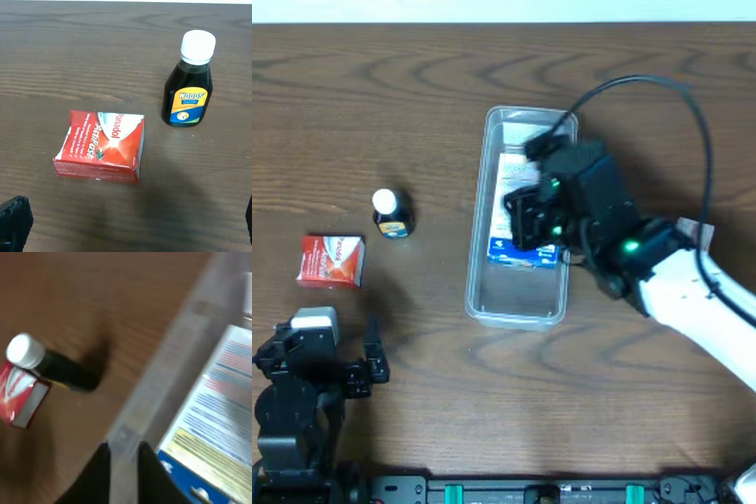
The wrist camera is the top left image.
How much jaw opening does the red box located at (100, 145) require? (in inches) 3.1 inches
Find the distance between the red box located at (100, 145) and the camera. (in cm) 22.4 centimeters
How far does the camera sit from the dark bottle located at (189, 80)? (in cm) 23.0 centimeters
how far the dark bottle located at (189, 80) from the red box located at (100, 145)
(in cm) 11.1 centimeters
